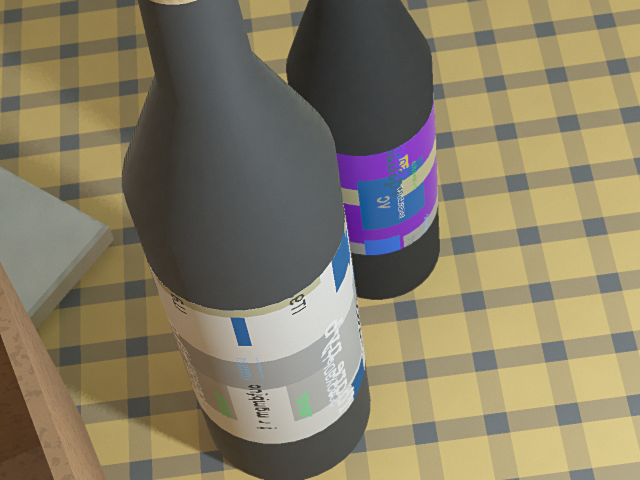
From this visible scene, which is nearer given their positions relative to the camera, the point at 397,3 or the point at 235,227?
the point at 235,227

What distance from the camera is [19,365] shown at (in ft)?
1.567

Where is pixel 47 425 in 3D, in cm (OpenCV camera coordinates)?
(-8.9, 6.1, 46.4)

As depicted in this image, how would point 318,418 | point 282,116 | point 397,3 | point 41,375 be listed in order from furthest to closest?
point 318,418 → point 397,3 → point 41,375 → point 282,116

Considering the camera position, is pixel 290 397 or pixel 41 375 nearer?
pixel 41 375

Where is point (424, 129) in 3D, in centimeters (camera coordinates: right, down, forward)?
(4.3, -4.6, 58.9)

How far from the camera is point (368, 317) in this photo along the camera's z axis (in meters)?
0.672

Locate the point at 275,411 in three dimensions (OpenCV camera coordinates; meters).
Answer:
(-0.018, 0.069, 0.572)

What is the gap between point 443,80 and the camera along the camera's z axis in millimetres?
747

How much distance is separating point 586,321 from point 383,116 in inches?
6.46

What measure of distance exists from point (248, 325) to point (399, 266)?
15.6 cm

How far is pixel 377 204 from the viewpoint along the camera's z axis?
61.1 cm

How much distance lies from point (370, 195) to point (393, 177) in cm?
1.4

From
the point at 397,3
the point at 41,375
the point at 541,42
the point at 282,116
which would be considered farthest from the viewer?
the point at 541,42

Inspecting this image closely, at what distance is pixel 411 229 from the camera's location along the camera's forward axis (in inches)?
25.04

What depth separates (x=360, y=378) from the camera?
60.4cm

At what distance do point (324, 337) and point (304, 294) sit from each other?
0.124ft

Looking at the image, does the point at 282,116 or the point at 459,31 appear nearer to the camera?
the point at 282,116

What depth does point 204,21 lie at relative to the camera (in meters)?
0.415

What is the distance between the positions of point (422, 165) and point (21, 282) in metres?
0.210

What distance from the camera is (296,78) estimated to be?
568 millimetres

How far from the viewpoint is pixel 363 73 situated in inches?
21.63

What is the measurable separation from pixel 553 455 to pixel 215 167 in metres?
0.247
